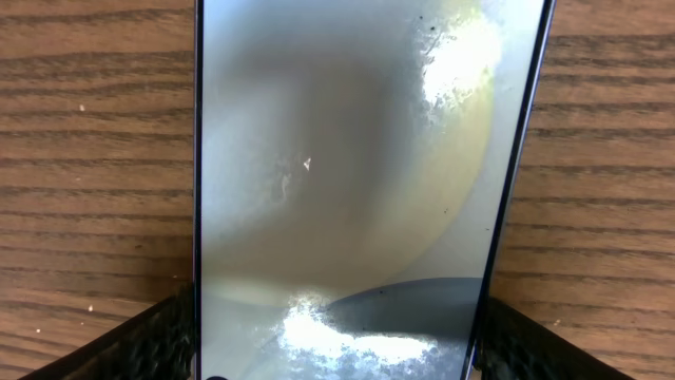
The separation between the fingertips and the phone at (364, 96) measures 2 inches.
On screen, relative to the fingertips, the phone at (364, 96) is higher.
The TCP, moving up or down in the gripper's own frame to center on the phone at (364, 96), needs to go 2 inches up.
